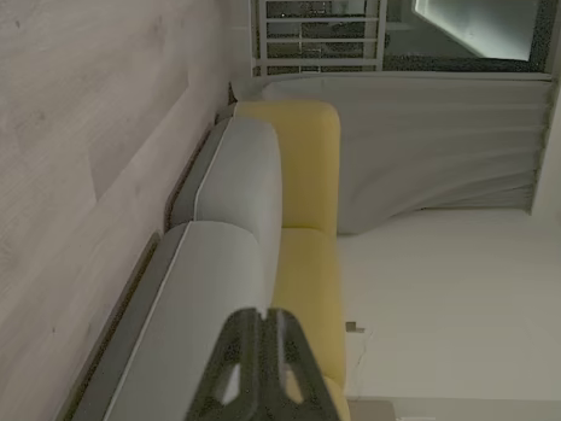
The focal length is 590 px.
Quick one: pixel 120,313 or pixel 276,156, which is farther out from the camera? pixel 276,156
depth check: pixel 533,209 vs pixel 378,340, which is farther pixel 533,209
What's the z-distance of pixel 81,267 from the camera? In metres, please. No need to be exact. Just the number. 1.3
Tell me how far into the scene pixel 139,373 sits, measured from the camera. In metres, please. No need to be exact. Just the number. 1.2
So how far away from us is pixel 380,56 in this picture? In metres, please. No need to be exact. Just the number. 4.0
